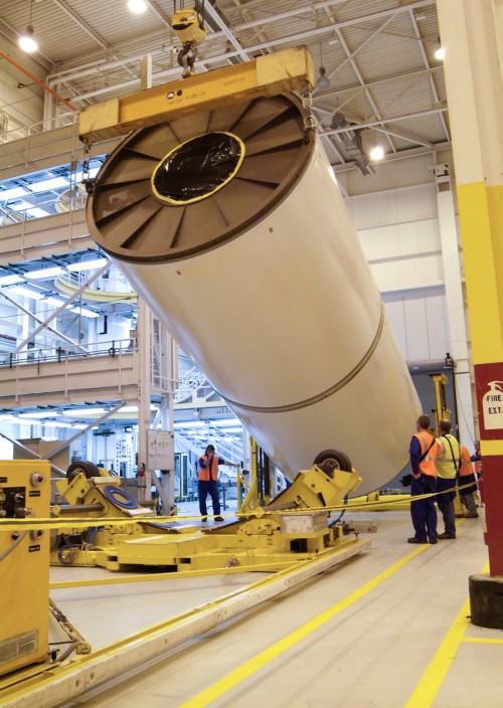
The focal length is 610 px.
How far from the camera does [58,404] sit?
1238cm

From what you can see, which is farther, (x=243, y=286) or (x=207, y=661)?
(x=243, y=286)

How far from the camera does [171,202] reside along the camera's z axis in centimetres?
456

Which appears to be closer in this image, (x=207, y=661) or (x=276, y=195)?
(x=207, y=661)

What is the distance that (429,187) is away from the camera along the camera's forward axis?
54.5 feet

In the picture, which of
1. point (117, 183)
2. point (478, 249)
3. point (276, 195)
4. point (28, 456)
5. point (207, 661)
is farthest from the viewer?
point (28, 456)

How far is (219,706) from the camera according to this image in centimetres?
228

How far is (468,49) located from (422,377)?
9.64m

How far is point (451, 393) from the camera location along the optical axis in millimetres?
13023

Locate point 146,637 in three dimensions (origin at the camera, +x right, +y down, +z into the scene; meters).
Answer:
(-0.47, 1.26, 2.72)

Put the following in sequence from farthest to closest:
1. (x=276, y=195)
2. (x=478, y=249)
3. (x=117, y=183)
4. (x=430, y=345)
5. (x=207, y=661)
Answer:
(x=430, y=345), (x=117, y=183), (x=276, y=195), (x=478, y=249), (x=207, y=661)

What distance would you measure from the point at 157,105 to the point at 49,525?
12.0 feet

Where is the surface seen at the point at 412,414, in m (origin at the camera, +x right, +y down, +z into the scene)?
(1.88, 0.71, 7.12)

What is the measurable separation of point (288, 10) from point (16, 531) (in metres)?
11.8

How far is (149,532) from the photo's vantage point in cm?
591

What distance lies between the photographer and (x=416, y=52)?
13711 millimetres

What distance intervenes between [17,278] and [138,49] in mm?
5644

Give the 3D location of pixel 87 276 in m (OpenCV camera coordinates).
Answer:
(-4.99, -2.36, 18.56)

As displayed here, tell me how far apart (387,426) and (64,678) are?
459 centimetres

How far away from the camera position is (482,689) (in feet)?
7.82

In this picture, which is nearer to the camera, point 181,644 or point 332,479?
point 181,644

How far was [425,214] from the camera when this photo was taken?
16.5m

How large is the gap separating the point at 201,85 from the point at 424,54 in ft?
35.0
